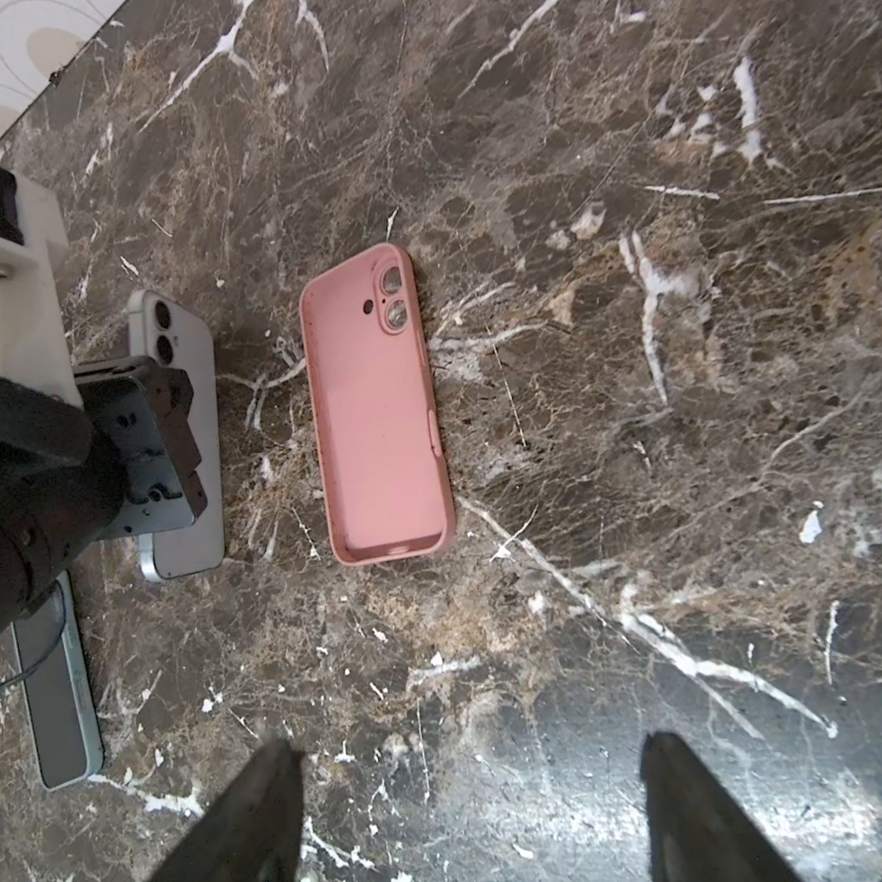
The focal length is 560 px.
The straight-line distance between the gripper tips and the pink phone case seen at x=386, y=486 is 20.6 cm.
